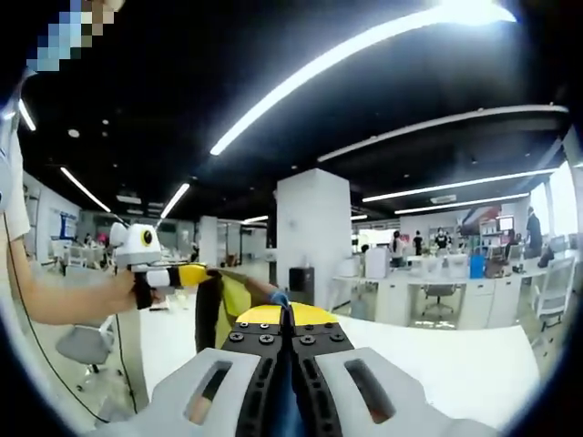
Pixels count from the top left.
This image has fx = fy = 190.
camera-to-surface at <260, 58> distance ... 1.4 metres.
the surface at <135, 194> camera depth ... 4.8 metres.
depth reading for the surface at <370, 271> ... 2.4 metres.
